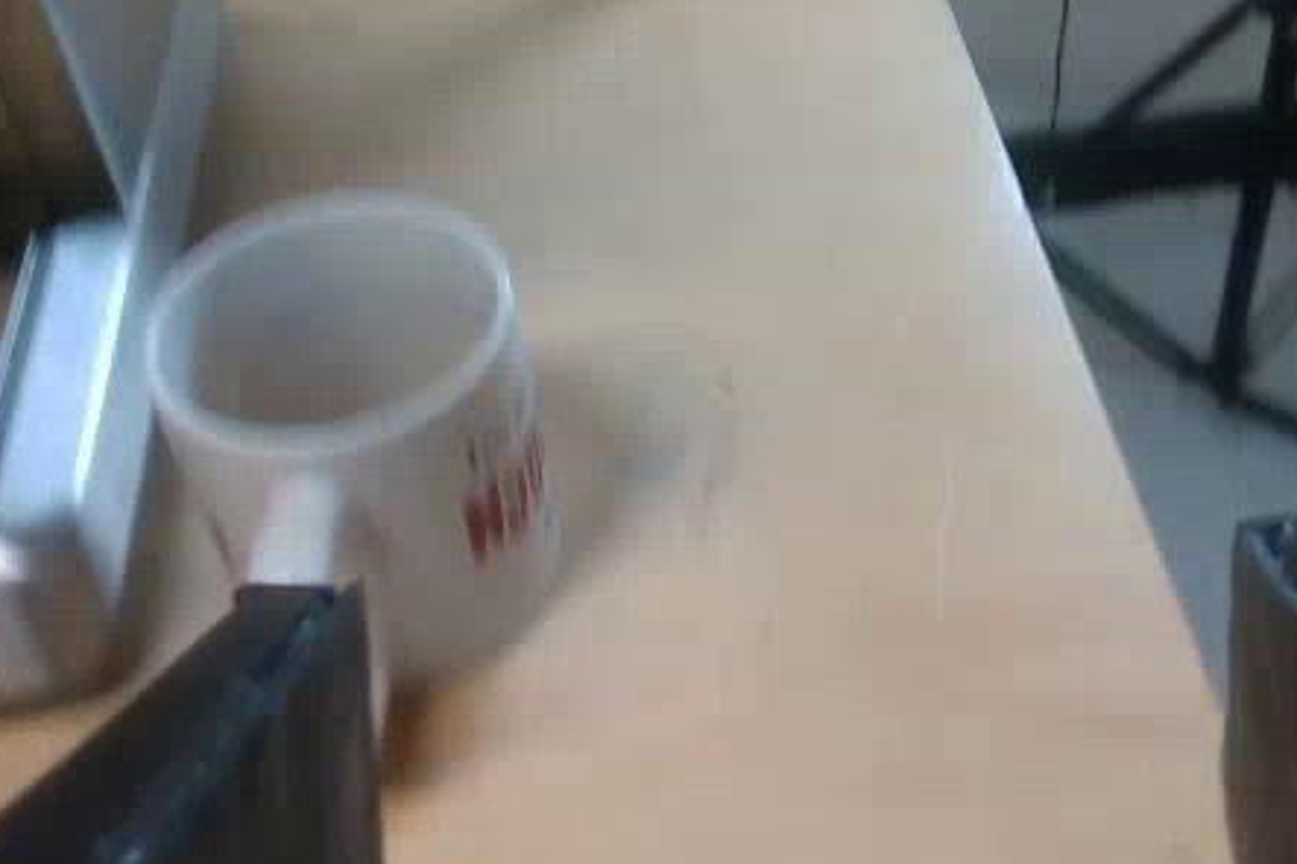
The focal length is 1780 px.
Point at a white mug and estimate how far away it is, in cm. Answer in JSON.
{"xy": [344, 390], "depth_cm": 45.8}
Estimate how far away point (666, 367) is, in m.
0.518
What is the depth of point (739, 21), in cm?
64.9
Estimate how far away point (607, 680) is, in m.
0.437
